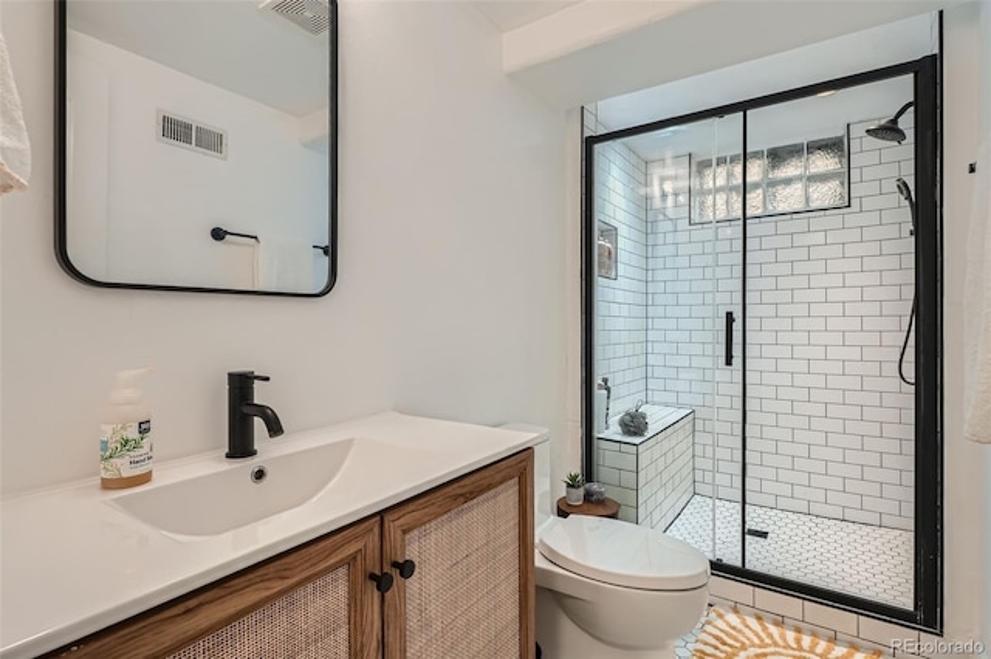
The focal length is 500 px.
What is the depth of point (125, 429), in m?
0.805
